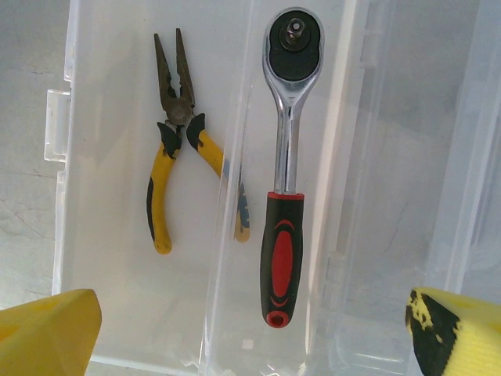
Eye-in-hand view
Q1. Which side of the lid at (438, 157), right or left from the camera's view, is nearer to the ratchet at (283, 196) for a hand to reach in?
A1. left

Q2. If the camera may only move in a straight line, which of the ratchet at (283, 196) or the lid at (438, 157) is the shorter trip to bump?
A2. the ratchet

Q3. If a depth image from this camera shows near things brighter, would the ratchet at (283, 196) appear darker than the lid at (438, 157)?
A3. no

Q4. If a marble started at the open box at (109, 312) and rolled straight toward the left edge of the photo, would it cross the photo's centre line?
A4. no

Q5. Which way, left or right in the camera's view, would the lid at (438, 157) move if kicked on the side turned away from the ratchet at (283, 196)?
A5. left

